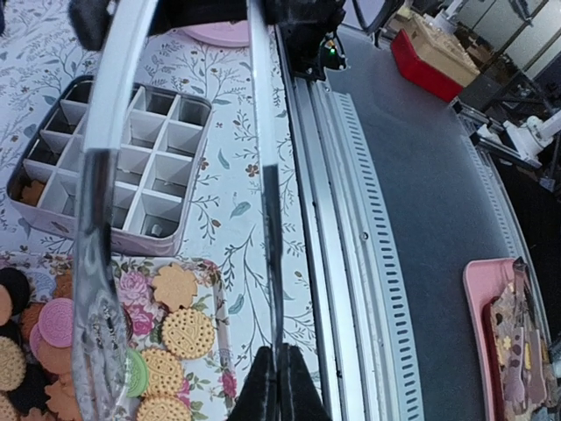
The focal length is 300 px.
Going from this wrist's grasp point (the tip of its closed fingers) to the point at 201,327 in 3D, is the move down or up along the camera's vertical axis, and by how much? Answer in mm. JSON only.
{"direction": "down", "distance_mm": 57}

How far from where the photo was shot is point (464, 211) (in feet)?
1.57

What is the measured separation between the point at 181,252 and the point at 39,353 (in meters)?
0.17

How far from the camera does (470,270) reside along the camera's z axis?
0.40 m

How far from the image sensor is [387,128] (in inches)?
19.90

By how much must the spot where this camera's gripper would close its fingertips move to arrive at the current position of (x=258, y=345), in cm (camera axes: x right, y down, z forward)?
(-2.0, 8.2, 17.4)

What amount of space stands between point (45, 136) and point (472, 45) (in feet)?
17.20

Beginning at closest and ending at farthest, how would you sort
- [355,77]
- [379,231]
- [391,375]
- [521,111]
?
[391,375]
[379,231]
[355,77]
[521,111]

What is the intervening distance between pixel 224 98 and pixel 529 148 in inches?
36.17

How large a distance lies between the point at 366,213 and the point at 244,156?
7.01 inches

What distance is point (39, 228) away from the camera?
0.24 meters

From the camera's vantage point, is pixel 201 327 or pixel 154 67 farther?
pixel 154 67

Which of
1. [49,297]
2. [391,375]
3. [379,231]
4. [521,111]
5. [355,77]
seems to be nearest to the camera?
[49,297]

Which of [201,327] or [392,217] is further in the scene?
[392,217]

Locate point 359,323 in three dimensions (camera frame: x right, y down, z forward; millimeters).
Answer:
(92, 131, 311)

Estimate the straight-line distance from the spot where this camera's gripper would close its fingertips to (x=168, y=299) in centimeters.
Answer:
18.4

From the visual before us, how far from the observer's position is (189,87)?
0.40 metres

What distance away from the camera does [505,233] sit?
0.51m

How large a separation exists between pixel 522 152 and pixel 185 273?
98.8cm

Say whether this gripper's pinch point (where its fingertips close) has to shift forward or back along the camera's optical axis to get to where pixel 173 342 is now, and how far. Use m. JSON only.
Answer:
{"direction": "forward", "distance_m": 0.137}

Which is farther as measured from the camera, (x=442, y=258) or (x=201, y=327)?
(x=442, y=258)

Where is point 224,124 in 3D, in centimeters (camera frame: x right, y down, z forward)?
(-7.1, -10.8, 38.4)

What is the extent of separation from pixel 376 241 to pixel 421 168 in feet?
0.66

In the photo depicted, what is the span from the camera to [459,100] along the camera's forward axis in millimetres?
681

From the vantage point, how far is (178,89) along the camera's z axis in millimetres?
389

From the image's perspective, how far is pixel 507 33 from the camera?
9.663 feet

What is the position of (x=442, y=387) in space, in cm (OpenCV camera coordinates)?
(21.3, 23.5, 29.9)
